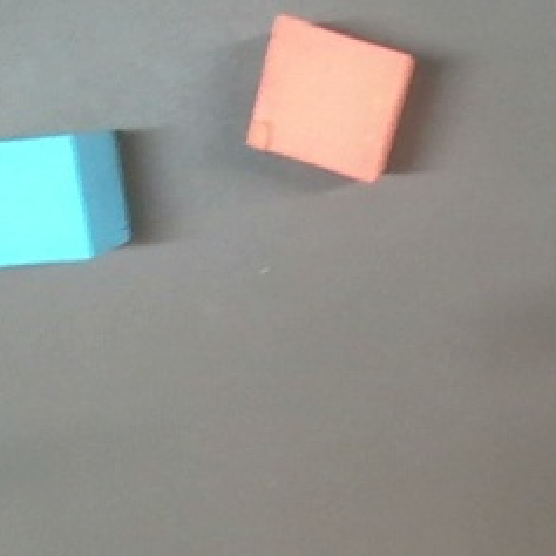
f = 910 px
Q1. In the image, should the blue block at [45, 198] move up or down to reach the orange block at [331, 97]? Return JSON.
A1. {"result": "up"}

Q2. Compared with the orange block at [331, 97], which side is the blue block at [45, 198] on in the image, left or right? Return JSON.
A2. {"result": "left"}

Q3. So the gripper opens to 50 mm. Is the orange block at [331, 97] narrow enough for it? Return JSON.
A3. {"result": false}

